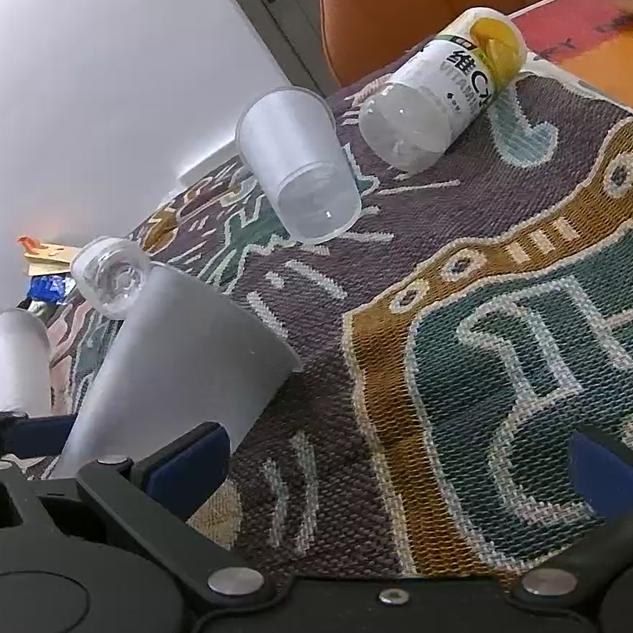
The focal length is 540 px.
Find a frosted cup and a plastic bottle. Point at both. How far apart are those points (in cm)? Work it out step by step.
Frosted cup: at (289, 143), depth ≈ 34.3 cm
Plastic bottle: at (440, 91), depth ≈ 31.1 cm
Difference across the image ≈ 10.1 cm
Depth difference = 34.3 - 31.1 = 3.2 cm
Straight-line distance = sqrt(difference across the image^2 + depth difference^2) = sqrt(10.1^2 + 3.2^2) = 10.6 cm
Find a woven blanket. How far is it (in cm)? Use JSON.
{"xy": [579, 268], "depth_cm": 20.7}
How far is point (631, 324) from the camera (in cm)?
17.4
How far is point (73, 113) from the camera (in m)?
1.580
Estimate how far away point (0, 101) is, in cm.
147.2
